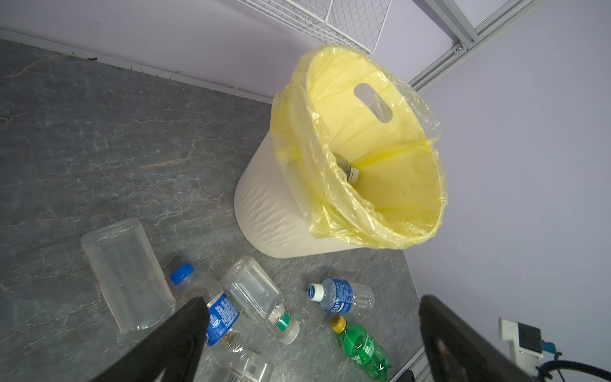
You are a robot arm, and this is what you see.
From the tips of the fingers, how far is it to the white-capped blue bottle located at (344, 297)? Roughly is fine. It measures 396 millimetres.
